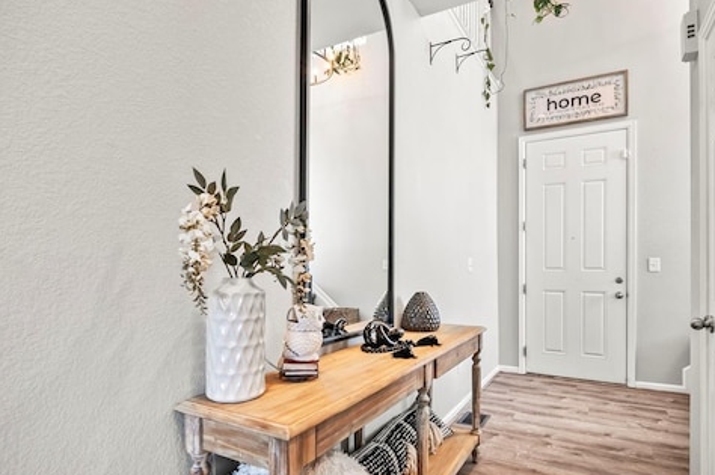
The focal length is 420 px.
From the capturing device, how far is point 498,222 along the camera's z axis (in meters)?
4.29

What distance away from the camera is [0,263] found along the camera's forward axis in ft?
2.58

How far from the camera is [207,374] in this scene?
1.08 metres

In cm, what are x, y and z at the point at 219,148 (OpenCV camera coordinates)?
(-40, -25, 126)

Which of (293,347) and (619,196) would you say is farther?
(619,196)

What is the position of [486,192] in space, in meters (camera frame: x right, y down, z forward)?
(1.22, -0.42, 3.98)

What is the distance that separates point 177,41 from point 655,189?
12.9ft

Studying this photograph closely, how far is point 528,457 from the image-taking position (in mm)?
2329

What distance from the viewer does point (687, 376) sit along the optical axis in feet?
10.9

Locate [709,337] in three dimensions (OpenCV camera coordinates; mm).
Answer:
(1351, 383, 1553)

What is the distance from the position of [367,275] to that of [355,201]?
347 millimetres

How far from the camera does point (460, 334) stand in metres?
2.12

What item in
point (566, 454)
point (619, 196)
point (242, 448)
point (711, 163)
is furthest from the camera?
point (619, 196)

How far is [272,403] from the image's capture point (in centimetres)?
105

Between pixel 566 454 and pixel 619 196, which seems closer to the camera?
pixel 566 454

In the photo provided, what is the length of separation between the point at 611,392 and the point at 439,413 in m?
1.82

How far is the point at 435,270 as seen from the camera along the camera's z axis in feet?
9.02

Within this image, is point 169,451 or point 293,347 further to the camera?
point 293,347

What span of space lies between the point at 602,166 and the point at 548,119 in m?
0.68

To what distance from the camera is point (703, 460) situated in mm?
1555

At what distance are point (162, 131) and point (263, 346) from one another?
0.60 m

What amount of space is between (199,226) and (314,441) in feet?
1.92

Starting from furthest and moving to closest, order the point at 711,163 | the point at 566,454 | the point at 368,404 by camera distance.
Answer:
the point at 566,454 > the point at 711,163 > the point at 368,404
